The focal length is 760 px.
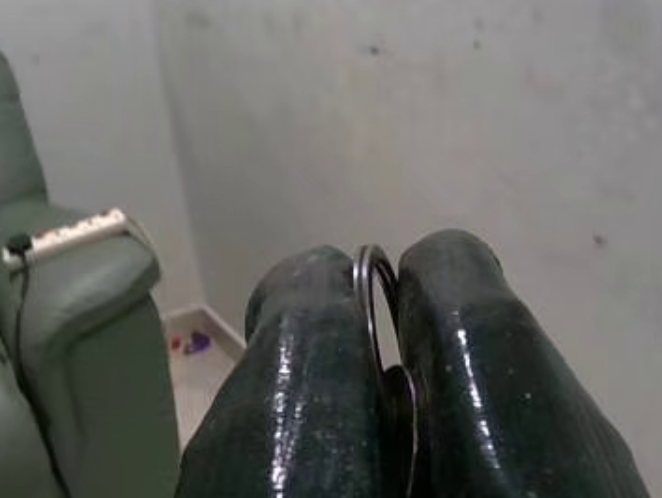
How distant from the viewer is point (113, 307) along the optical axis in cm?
103.0

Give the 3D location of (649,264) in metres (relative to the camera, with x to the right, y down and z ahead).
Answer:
(0.288, 0.014, 0.673)

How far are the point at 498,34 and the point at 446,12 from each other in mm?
91

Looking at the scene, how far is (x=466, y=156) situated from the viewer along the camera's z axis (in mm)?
867

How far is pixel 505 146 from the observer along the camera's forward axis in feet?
2.647

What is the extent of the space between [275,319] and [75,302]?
0.994m

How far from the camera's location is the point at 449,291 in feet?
0.259

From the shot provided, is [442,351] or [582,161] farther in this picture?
[582,161]

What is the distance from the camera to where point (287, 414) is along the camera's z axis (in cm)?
6.2

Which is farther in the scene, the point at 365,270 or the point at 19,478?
the point at 19,478

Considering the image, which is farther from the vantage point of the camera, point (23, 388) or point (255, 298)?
point (23, 388)

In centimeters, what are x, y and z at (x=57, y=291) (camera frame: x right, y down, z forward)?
(-37.1, 5.7, 102.6)

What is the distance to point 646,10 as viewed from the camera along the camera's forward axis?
61.0 centimetres

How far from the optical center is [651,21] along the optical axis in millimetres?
609

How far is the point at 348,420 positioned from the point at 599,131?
68.4 cm

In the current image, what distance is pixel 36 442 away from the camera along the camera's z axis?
3.200ft
